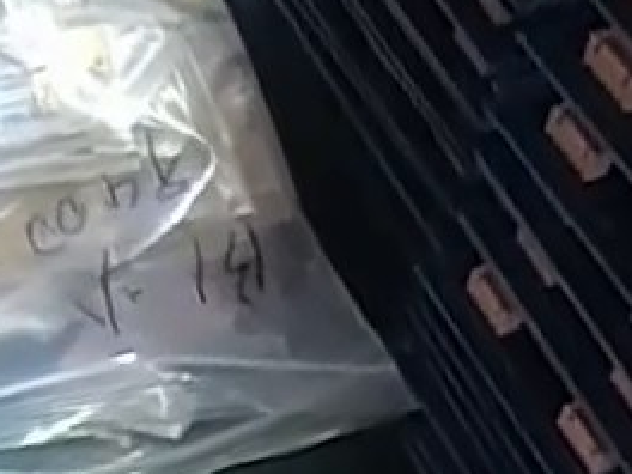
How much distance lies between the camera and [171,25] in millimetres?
470

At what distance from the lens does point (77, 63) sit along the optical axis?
0.440 meters

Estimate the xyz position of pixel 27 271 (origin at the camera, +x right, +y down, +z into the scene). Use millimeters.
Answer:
(-76, 9, 400)

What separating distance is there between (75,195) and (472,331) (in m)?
0.125

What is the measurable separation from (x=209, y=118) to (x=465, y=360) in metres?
0.127

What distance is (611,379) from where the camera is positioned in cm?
30.6

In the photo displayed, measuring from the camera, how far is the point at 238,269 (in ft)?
1.297

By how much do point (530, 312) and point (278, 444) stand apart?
3.43 inches

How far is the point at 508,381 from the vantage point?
0.343 metres

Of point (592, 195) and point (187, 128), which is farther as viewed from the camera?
point (187, 128)

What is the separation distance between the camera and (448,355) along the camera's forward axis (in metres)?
0.357

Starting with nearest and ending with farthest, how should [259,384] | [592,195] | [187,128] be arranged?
1. [592,195]
2. [259,384]
3. [187,128]

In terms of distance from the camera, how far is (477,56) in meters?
0.360

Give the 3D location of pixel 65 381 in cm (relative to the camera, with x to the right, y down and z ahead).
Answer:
(-6.0, 3.5, 35.7)

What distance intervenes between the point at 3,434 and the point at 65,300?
0.155 feet

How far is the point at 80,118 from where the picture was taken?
1.397 feet

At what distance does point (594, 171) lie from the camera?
11.36 inches

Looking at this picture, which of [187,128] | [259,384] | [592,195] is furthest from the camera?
[187,128]

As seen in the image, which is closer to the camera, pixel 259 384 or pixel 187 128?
pixel 259 384

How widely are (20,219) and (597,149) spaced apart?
18.4 centimetres

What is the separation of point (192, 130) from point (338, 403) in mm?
91

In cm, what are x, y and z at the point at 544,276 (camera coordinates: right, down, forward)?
(5.1, 0.9, 32.5)
